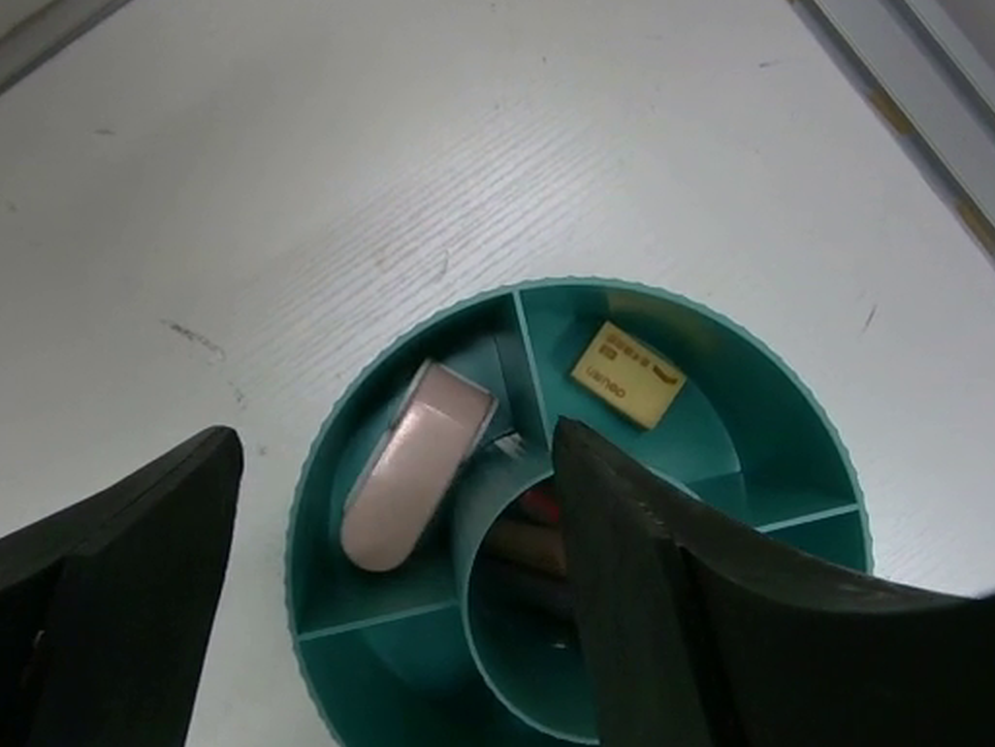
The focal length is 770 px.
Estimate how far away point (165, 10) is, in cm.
29.0
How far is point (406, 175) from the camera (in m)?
0.29
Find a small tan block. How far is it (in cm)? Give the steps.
Pixel: (619, 369)
Edges: (587, 347), (670, 405)
Size in the image = sqrt((670 - 587)^2 + (405 - 347)^2) = 101 px
Actual size ≈ 3.2 cm
Depth = focal length * actual size / size in the image = 770 * 3.2 / 101 = 24.4 cm
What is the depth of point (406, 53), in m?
0.29
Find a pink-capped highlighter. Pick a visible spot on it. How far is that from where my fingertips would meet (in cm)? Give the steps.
Where the fingertips would meet: at (395, 440), depth ≈ 14.9 cm
Pink-capped highlighter: at (433, 433), depth ≈ 22.1 cm
Forward = object depth - fingertip depth = 22.1 - 14.9 = 7.2 cm
Right of the fingertips ≈ 0.8 cm
Down from the fingertips ≈ 0.7 cm
Total distance = sqrt(forward^2 + right^2 + down^2) = sqrt(7.2^2 + 0.8^2 + 0.7^2) = 7.3 cm
